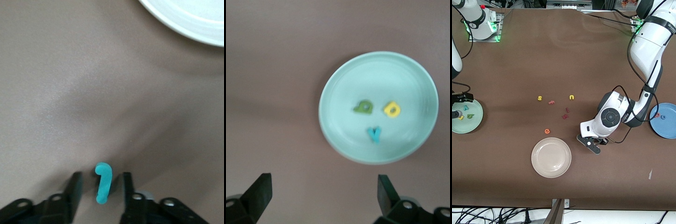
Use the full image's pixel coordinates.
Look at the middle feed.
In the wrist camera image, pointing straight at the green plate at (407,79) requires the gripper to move up.
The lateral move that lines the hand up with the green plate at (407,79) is 5.0 inches to the right.
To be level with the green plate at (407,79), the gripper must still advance 5.8 inches.
